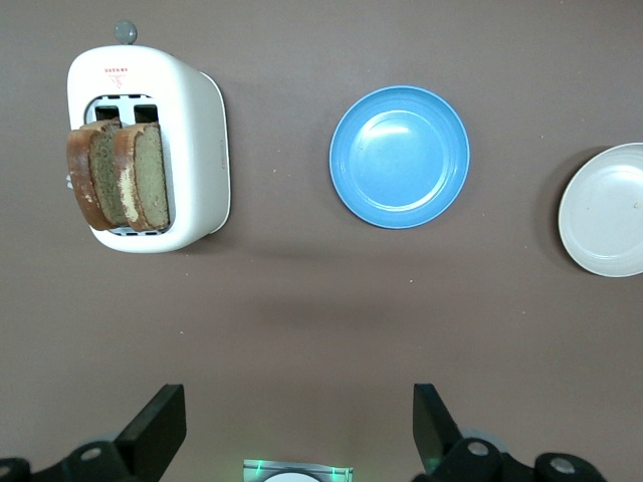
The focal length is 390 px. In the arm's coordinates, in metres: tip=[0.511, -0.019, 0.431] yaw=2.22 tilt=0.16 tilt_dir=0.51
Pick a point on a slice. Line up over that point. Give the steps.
Slice: pixel (137, 143)
Where the gripper would land: (324, 216)
Gap right in the picture ≈ -0.166 m
Gap up in the picture ≈ 0.109 m
Picture right, in the arm's axes = (cos(yaw), sin(yaw)) = (cos(2.22), sin(2.22)) = (-0.605, 0.797)
Picture up, in the arm's axes = (-sin(yaw), cos(yaw)) = (-0.797, -0.605)
Move = gap right · picture right + gap up · picture up = -0.166 · (-0.605, 0.797) + 0.109 · (-0.797, -0.605) = (0.014, -0.198) m
Goal = tip + move = (0.511, -0.019) + (0.014, -0.198) = (0.525, -0.217) m
Length of the move = √(0.014² + (-0.198)²) = 0.198 m
Lined up before moving (within 0.02 m)? 0.198 ≥ 0.02, so no
